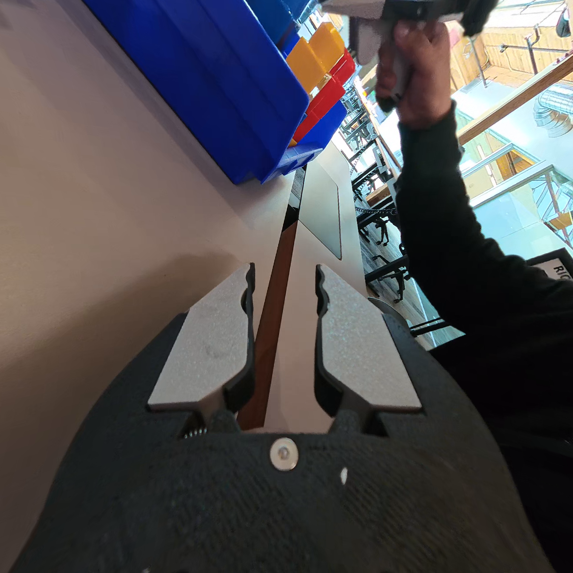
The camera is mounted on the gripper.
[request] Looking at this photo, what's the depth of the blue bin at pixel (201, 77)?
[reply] 195 millimeters
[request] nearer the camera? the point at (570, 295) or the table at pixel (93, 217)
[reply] The table at pixel (93, 217)
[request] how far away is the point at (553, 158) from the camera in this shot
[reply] 3542 millimeters
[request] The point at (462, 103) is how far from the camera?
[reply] 4929 millimeters
